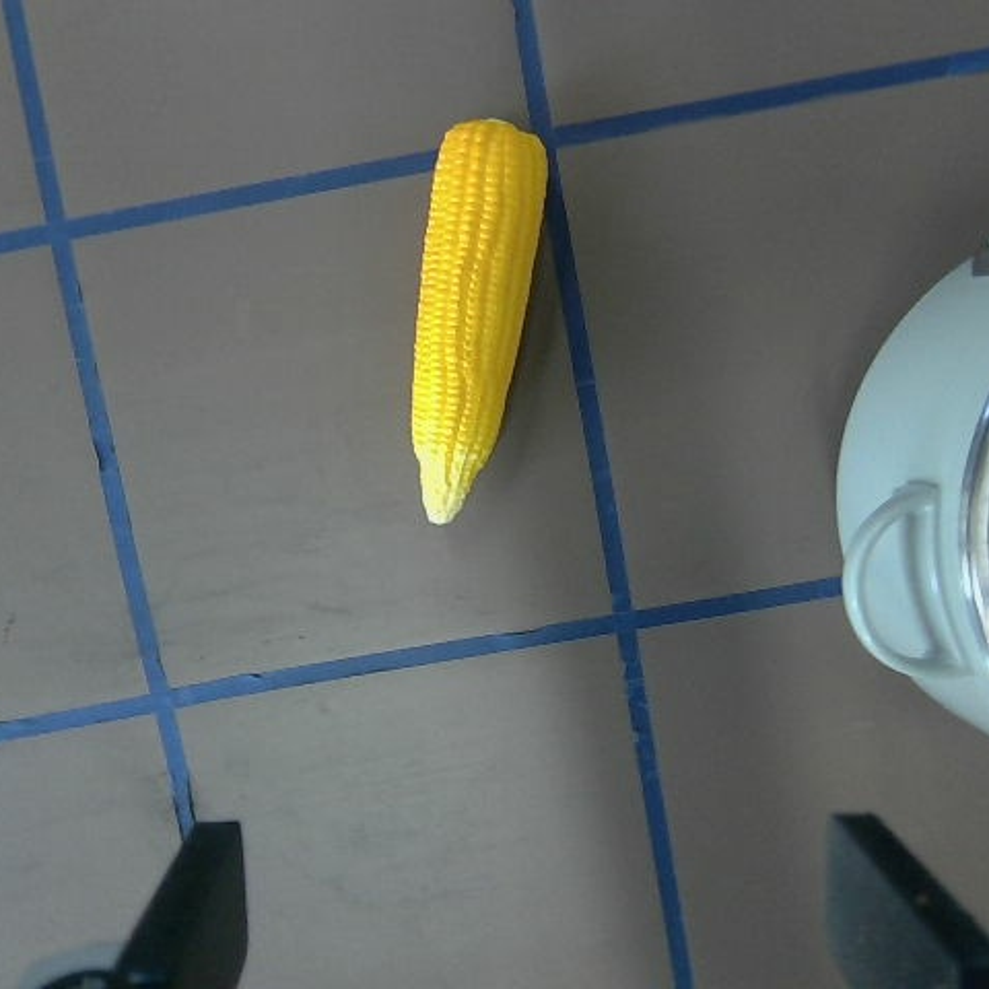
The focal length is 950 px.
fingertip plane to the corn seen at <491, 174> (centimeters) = 27
